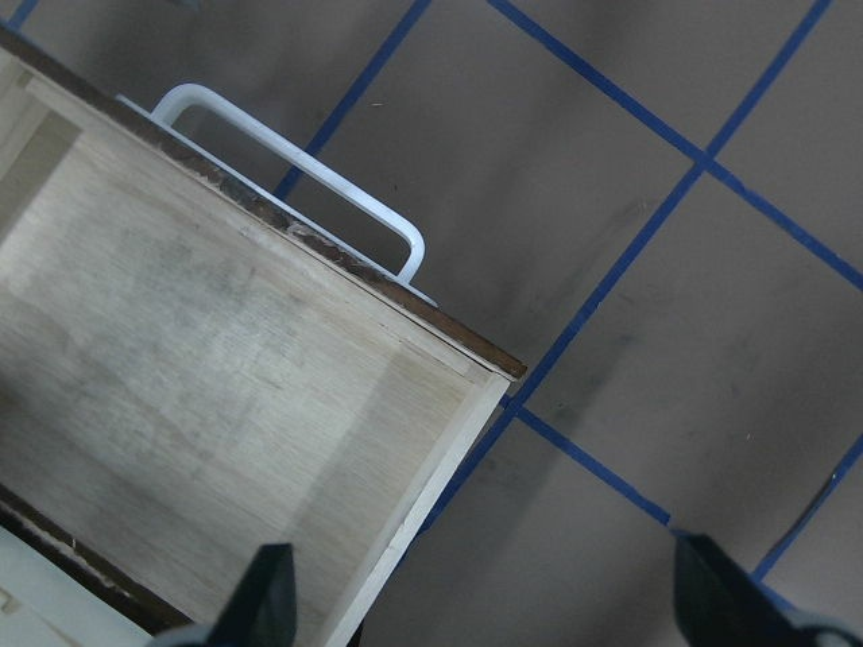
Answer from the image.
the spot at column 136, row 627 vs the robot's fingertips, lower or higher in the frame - lower
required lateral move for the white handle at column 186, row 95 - left
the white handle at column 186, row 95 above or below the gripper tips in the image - above
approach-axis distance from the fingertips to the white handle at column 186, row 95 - 19.8 cm
